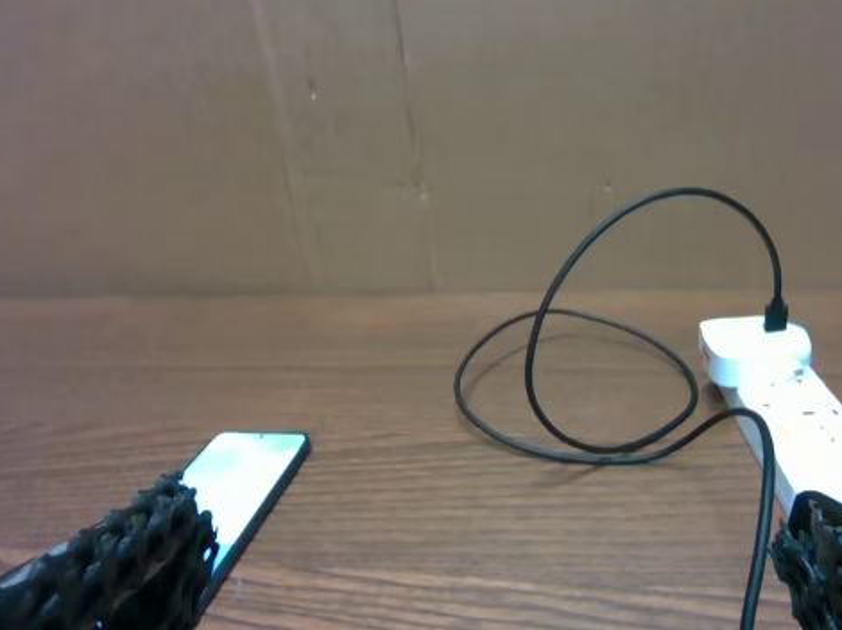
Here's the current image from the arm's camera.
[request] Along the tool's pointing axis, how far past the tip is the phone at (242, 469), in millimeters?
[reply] 233
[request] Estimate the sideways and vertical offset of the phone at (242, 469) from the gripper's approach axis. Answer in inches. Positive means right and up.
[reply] [-7.0, -7.5]
